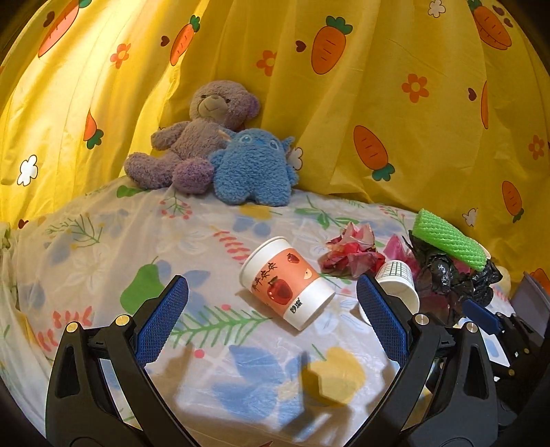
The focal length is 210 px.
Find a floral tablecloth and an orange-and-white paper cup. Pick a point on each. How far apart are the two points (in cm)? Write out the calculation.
Floral tablecloth: pixel (103, 247), depth ≈ 23.0 cm
Orange-and-white paper cup: pixel (287, 280), depth ≈ 18.0 cm
Offset across the image ≈ 26.0 cm
Depth offset = 23.0 − 18.0 = 5.0 cm
Straight-line distance = √(offset across the image² + depth offset²) = √(26.0² + 5.0²) = 26.5 cm
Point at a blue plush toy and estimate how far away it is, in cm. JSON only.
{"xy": [253, 168], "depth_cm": 41.2}
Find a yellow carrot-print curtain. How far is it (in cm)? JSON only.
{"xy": [378, 103], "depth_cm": 42.2}
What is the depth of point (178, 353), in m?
0.143
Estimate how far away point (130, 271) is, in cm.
20.9
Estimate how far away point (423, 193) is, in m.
0.442
